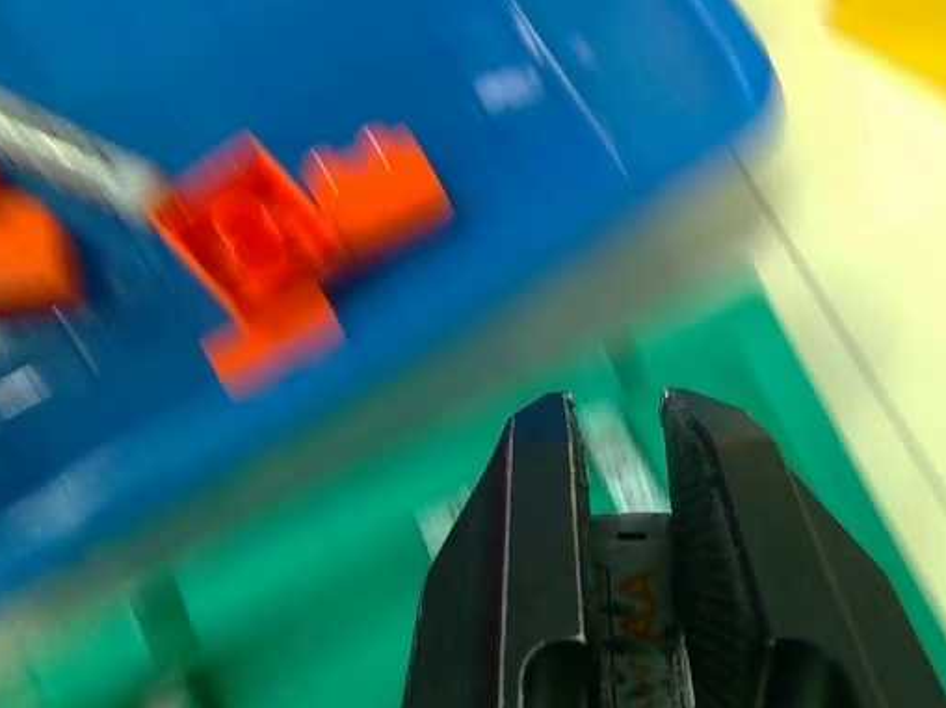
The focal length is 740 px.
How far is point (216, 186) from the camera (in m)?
0.18
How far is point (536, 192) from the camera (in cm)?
21.4
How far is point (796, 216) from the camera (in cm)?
24.2
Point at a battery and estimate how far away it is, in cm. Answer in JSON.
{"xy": [39, 144], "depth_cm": 18.3}
